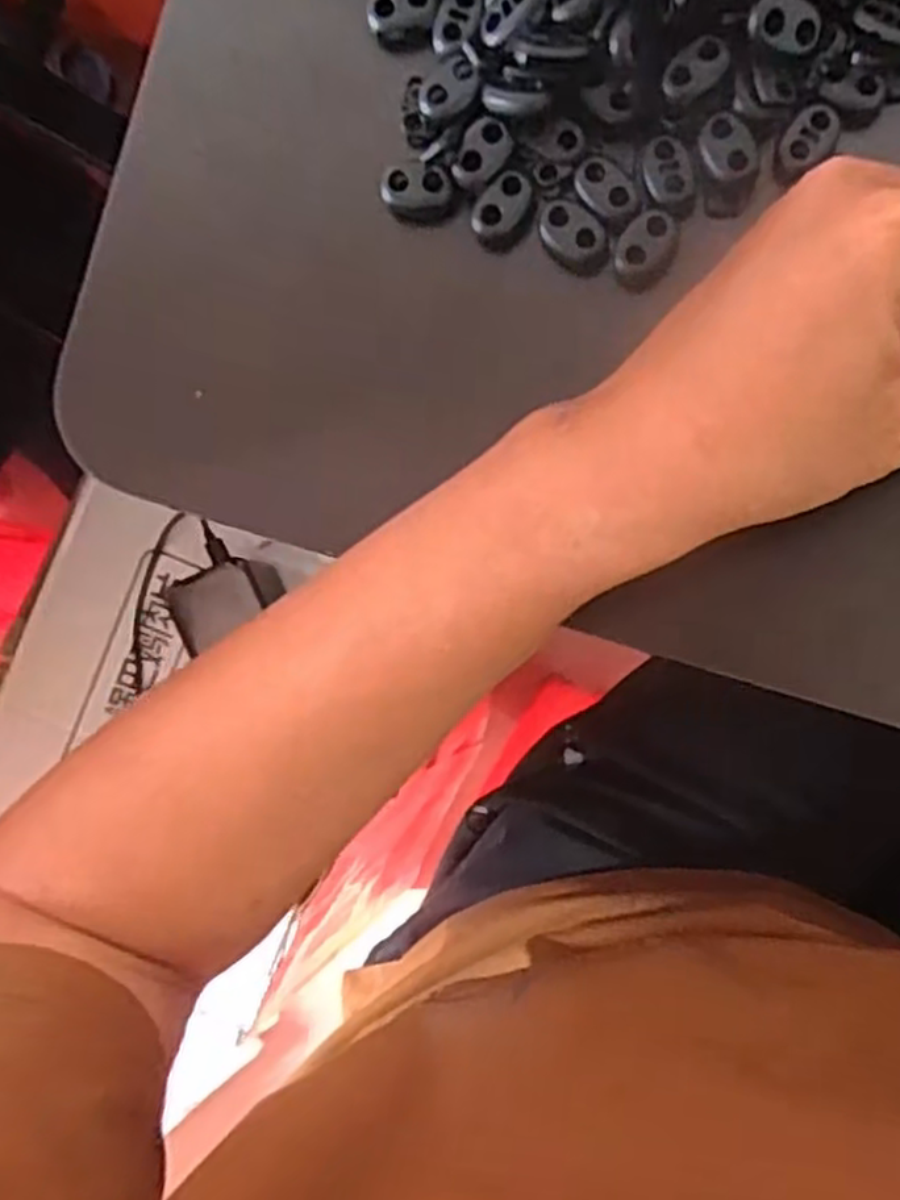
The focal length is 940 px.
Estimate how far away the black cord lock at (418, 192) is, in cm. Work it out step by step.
Edge pixels: (380, 192), (455, 192)
Real size ≈ 2.2 cm
Apparent size = 455 − 380 = 75 px
Depth = focal length × real size ÷ apparent size = 940 × 2.2 ÷ 75 = 27.6 cm
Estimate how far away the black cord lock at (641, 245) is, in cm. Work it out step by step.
Edge pixels: (672, 217), (620, 285)
Real size ≈ 2.5 cm
Apparent size = √((672 − 620)² + (285 − 217)²) = 86 px
Depth = focal length × real size ÷ apparent size = 940 × 2.5 ÷ 86 = 27.3 cm
